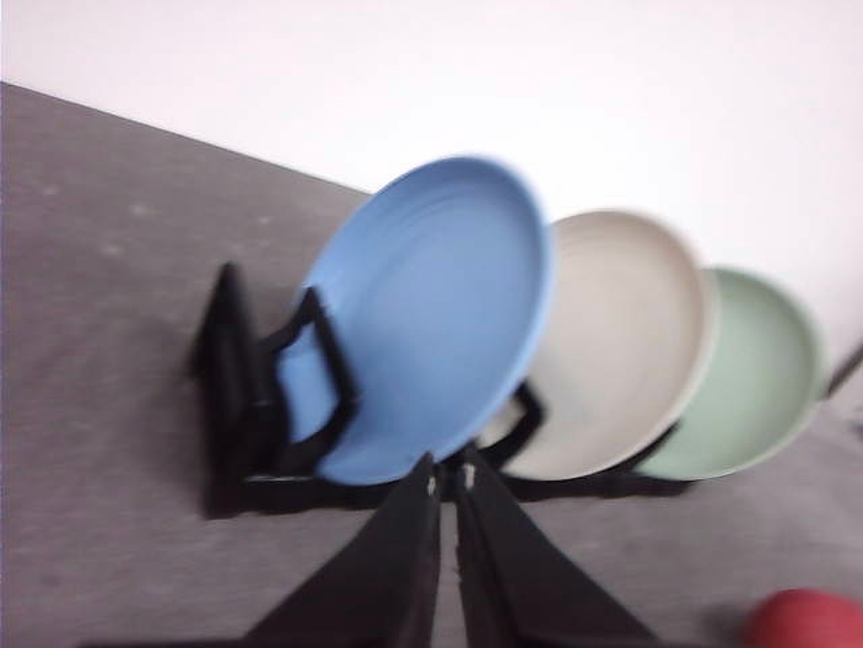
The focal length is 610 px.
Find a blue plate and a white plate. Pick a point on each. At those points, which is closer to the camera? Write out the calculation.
Blue plate: pixel (433, 282), depth: about 37.9 cm
White plate: pixel (627, 343), depth: about 42.9 cm
Depths: 37.9 < 42.9
Closer to the camera: blue plate
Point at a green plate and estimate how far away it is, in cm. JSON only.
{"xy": [753, 401], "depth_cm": 50.2}
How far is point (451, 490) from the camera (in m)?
0.108
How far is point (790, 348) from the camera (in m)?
0.503
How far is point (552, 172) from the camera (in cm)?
83.9
